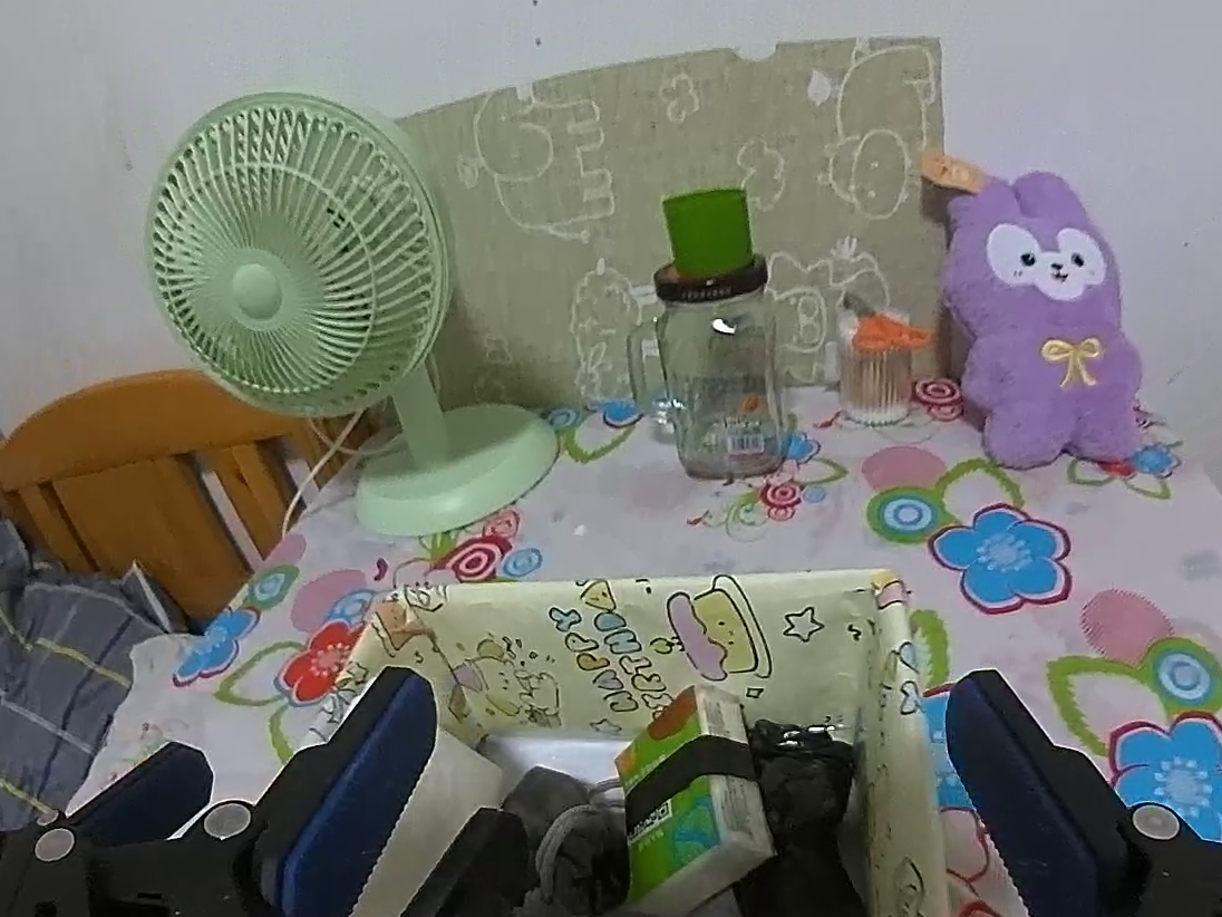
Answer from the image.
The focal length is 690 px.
Prompt: After releasing the purple plush rabbit, which way in the camera image should the wrist move to get to the mint-green desk fan, right or left?
[1] left [2] right
Response: 1

Prompt: Measuring x from the photo's centre, increasing to the left, is the pale yellow cartoon-print fabric bin at column 815, row 648's horizontal error negative or positive?
[1] positive [2] negative
Response: 2

Prompt: To centre the pale yellow cartoon-print fabric bin at column 815, row 648 in the next shot, should the wrist yaw right or left?
[1] left [2] right
Response: 2

Prompt: A tray lid slides in from the camera's right side. Which is hidden last: the purple plush rabbit or the mint-green desk fan?
[1] the mint-green desk fan [2] the purple plush rabbit
Response: 1

